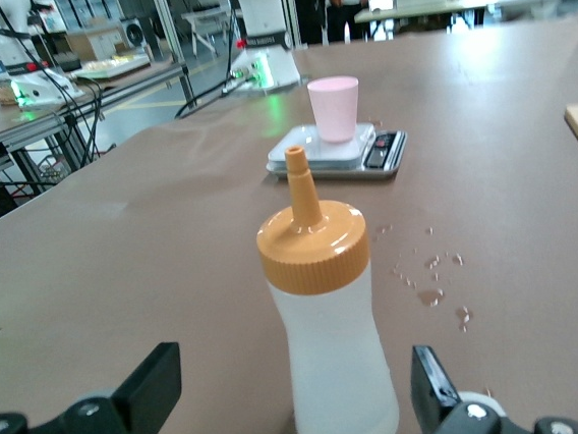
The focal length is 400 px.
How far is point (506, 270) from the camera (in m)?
0.373
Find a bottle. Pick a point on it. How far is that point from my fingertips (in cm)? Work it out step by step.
Where the fingertips would meet: at (299, 353), depth ~ 16.4 cm
Bottle: at (328, 341), depth ~ 19.1 cm
Forward = object depth - fingertip depth = 19.1 - 16.4 = 2.7 cm
Right of the fingertips ~ 1.2 cm
Down from the fingertips ~ 0.5 cm
Distance = sqrt(forward**2 + right**2 + down**2) = sqrt(2.7**2 + 1.2**2 + 0.5**2) = 3.0 cm
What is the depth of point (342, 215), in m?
0.187
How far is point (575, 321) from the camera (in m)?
0.312
